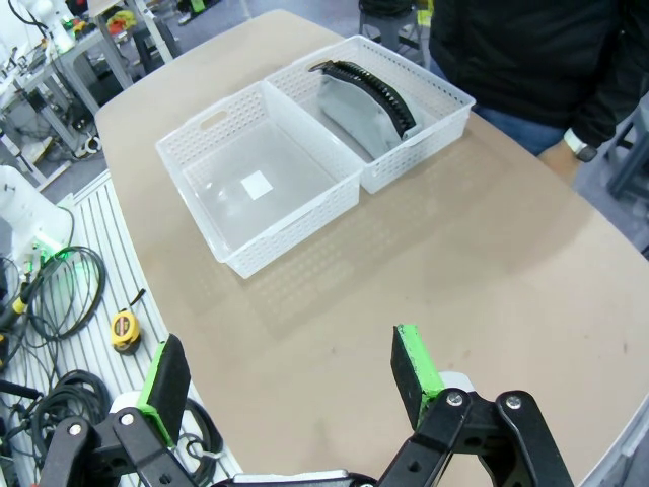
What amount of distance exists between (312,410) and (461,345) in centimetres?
18.9

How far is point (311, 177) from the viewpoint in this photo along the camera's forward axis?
561 mm

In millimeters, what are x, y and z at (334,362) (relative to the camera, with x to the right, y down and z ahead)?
(18, 130, 431)

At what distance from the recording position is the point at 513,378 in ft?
1.17

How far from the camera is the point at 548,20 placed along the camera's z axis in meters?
0.37

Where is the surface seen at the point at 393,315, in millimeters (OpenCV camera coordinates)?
(92, 74, 442)

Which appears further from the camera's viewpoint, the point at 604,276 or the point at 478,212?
the point at 478,212

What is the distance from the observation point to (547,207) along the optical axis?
43.7 centimetres

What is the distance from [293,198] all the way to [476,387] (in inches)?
14.11

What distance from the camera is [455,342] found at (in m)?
0.41

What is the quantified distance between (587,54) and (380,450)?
0.60 metres

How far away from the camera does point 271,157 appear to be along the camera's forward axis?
1.903ft

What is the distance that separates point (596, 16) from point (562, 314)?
41.3 cm

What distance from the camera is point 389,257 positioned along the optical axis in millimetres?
493

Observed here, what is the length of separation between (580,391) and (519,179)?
306 mm

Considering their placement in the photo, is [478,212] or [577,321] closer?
[577,321]

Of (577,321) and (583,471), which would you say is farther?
(577,321)

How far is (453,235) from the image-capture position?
0.48 m

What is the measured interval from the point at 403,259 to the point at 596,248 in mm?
266

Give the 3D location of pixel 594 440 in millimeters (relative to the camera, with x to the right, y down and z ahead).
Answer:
(292, 198, 276)

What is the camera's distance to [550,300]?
0.38 m
